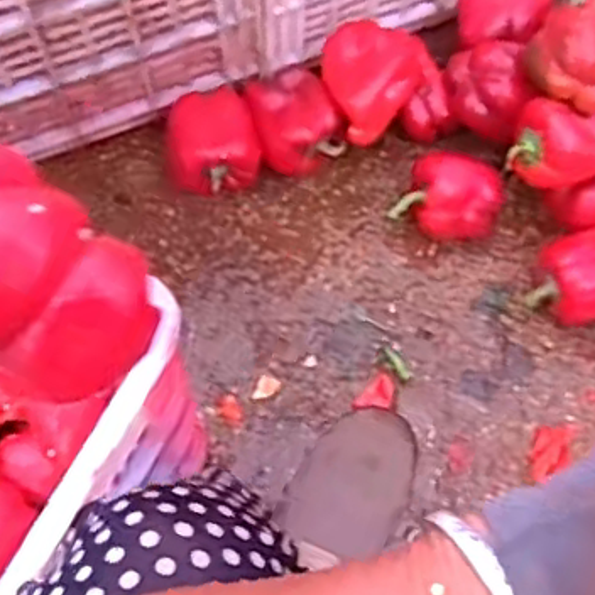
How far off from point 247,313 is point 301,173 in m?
0.159

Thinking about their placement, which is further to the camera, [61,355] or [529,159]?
[529,159]

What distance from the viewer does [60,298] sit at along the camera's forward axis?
12.73 inches

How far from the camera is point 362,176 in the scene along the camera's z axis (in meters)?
0.939

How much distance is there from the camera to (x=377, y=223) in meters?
0.918

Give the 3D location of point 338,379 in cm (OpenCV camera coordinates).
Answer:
(3.7, 7.4, 85.3)

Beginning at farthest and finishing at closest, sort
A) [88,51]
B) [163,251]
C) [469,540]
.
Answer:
1. [163,251]
2. [88,51]
3. [469,540]

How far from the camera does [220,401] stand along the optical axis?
84.5 centimetres

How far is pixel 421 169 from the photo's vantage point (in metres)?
0.875

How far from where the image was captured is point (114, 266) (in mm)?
331

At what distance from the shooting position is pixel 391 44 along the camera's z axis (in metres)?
0.881

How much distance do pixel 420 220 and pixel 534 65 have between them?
6.70 inches

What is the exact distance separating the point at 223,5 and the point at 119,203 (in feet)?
0.709

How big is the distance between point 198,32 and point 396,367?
0.352 meters

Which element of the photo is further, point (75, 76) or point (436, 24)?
point (436, 24)

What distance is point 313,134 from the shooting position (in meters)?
0.892

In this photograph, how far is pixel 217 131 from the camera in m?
0.866

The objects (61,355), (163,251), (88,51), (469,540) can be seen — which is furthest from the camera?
(163,251)

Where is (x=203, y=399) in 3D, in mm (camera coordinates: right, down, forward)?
(-84, 91, 843)

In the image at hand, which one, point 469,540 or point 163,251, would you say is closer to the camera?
point 469,540

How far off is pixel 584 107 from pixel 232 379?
38.8cm

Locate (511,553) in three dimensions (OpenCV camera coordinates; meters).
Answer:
(0.065, 0.077, 0.288)

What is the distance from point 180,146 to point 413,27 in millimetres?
276
